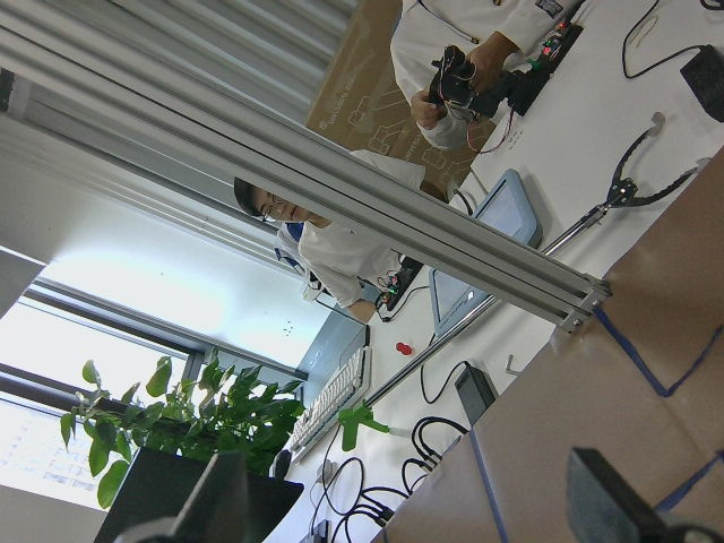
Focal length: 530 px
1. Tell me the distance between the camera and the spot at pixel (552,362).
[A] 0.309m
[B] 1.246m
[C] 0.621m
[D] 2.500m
[C] 0.621m
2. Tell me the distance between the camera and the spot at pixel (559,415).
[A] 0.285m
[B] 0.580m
[B] 0.580m
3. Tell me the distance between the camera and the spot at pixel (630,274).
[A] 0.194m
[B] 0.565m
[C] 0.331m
[B] 0.565m
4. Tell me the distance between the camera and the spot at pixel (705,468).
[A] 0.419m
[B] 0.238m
[A] 0.419m
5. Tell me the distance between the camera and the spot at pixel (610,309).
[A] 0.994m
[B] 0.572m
[B] 0.572m
